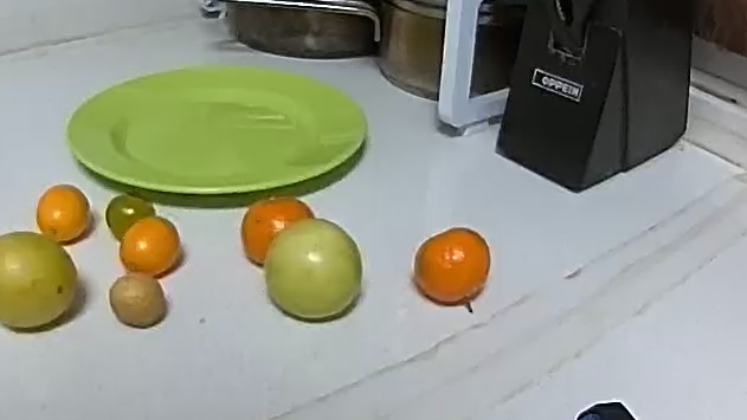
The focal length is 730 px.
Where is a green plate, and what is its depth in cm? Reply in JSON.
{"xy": [212, 130], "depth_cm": 55.5}
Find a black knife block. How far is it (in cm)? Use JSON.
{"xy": [600, 77], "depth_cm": 44.8}
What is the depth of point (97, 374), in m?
0.327
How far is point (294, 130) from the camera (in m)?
0.554
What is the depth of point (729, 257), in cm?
40.7
